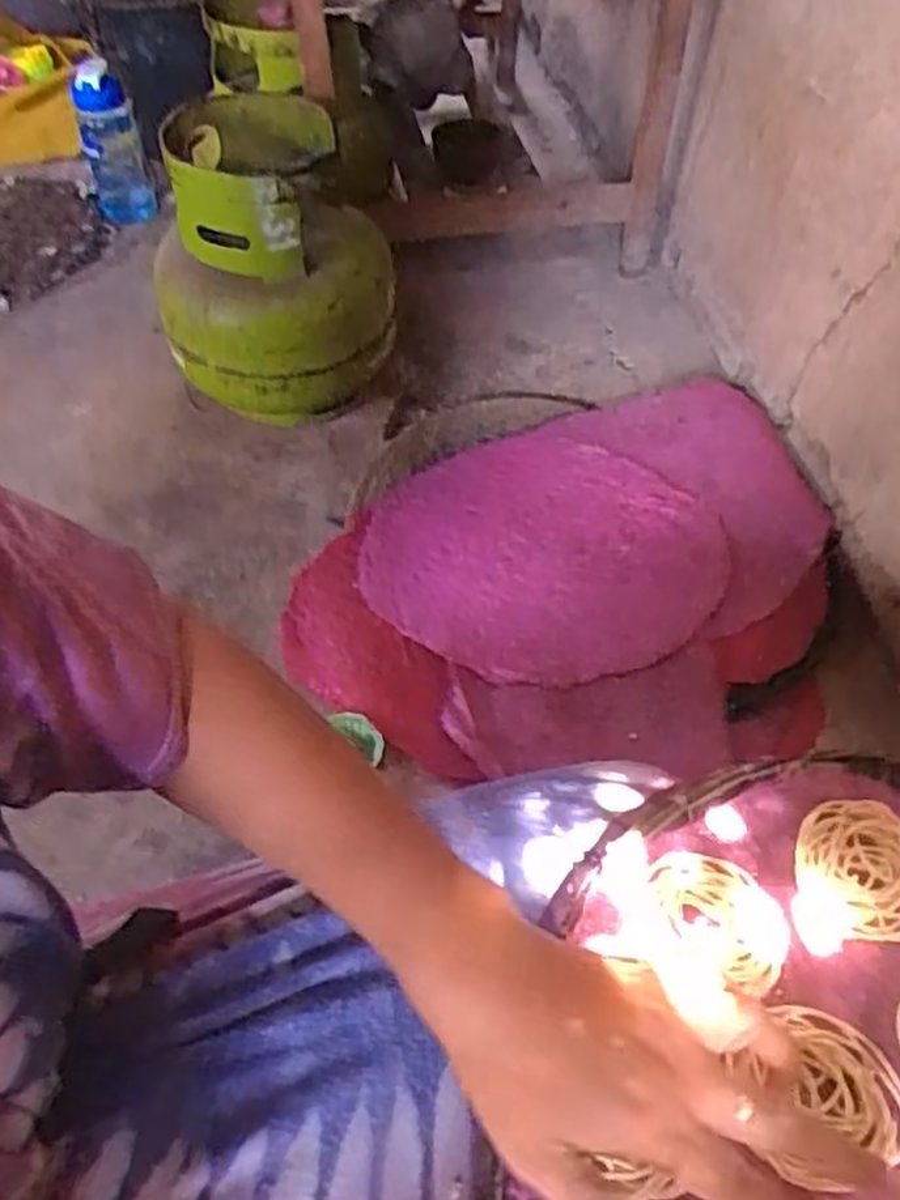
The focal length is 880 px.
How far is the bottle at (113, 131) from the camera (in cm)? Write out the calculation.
Edges: (86, 58), (134, 224)
True span ≈ 21.9 cm
Span in pixels = √((134 - 86)² + (224 - 58)²) = 173 px
Distance = focal length × true span / span in pixels = 880 × 21.9 / 173 = 111.4 cm
